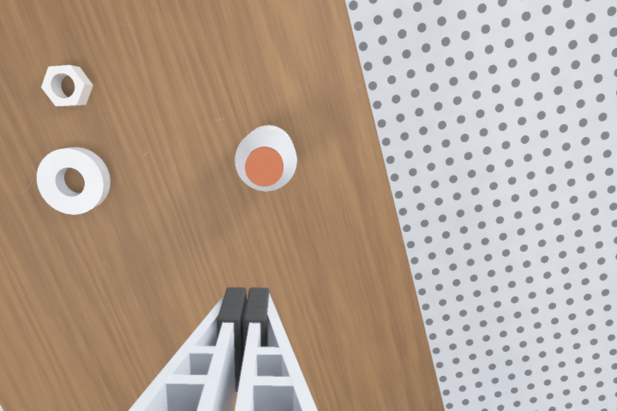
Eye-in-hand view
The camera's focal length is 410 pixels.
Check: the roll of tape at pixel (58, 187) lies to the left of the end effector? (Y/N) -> Y
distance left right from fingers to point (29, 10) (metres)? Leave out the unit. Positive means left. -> +0.251
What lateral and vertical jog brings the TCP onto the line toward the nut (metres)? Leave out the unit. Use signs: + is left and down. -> (+0.227, -0.072)
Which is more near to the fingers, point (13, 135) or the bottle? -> bottle
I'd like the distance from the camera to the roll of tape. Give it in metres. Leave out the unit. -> 0.442
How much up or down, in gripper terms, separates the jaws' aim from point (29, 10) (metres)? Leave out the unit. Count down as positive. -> -0.149
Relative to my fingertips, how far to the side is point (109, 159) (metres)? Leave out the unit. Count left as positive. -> +0.183
